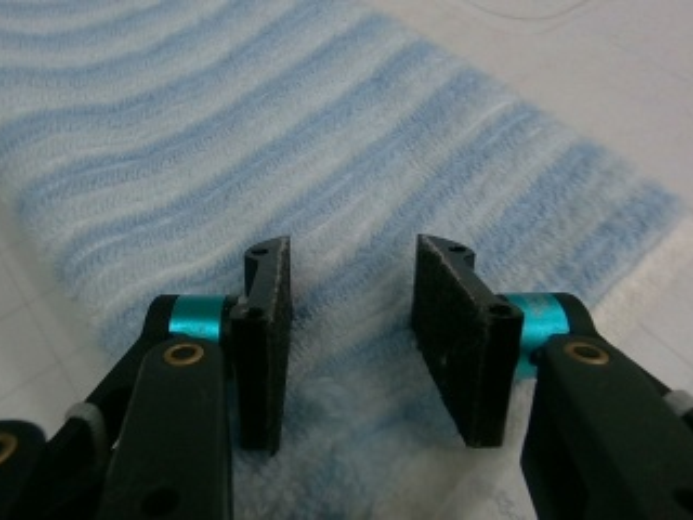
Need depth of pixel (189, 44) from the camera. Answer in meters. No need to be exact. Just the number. 0.17
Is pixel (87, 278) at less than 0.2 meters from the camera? Yes.
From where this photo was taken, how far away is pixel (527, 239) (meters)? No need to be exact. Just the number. 0.14
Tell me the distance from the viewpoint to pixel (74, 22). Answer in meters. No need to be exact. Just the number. 0.17
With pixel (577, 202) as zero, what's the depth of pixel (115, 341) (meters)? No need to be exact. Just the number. -0.05
